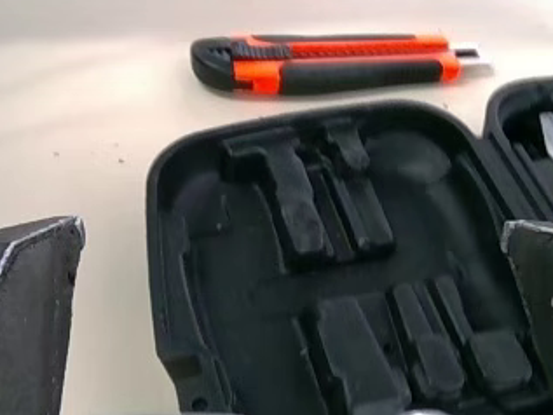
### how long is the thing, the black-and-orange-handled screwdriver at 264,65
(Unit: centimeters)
Physically, the black-and-orange-handled screwdriver at 264,65 is about 15.6 cm in length.

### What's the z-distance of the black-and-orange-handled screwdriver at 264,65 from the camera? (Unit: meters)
The black-and-orange-handled screwdriver at 264,65 sits 0.345 m from the camera.

